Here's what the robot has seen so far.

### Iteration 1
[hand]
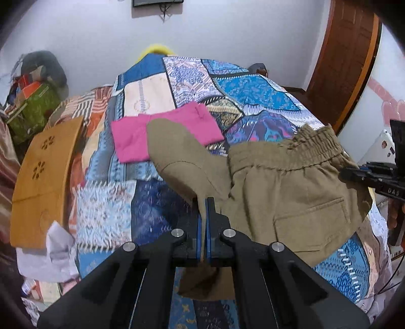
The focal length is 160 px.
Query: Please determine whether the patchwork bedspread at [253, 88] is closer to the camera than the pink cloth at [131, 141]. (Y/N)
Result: N.

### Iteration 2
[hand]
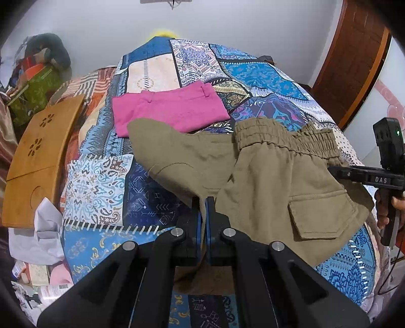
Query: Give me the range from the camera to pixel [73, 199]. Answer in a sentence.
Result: Relative to the camera, pixel [73, 199] sits at a depth of 17.3 centimeters.

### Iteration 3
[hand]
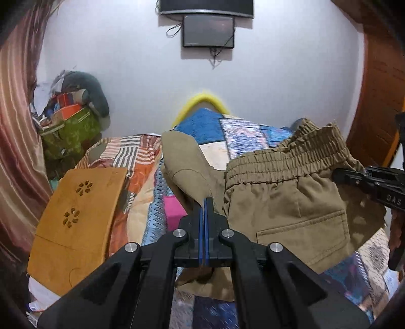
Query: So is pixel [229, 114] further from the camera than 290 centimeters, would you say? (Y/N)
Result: N.
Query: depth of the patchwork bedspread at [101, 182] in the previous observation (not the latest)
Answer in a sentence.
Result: The depth of the patchwork bedspread at [101, 182] in the previous observation (not the latest) is 20.7 centimeters.
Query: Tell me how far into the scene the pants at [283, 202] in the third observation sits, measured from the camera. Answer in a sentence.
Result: Measured from the camera, the pants at [283, 202] in the third observation is 17.3 centimeters away.
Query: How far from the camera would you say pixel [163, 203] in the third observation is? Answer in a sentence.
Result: Relative to the camera, pixel [163, 203] in the third observation sits at a depth of 39.8 centimeters.
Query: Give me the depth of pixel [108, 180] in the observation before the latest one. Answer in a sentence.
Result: The distance from the camera to pixel [108, 180] in the observation before the latest one is 21.2 centimeters.
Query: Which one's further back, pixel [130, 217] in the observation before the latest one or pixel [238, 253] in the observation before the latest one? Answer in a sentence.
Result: Ranking pixel [130, 217] in the observation before the latest one and pixel [238, 253] in the observation before the latest one by depth, the farther comes out as pixel [130, 217] in the observation before the latest one.
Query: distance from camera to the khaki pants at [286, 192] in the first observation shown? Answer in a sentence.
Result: The camera is separated from the khaki pants at [286, 192] in the first observation shown by 17.4 centimeters.
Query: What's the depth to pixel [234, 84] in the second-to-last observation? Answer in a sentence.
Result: The depth at pixel [234, 84] in the second-to-last observation is 38.7 centimeters.
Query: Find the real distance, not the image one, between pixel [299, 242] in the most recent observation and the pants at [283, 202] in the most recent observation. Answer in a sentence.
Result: Pixel [299, 242] in the most recent observation and the pants at [283, 202] in the most recent observation sit about 5.6 centimeters from each other.
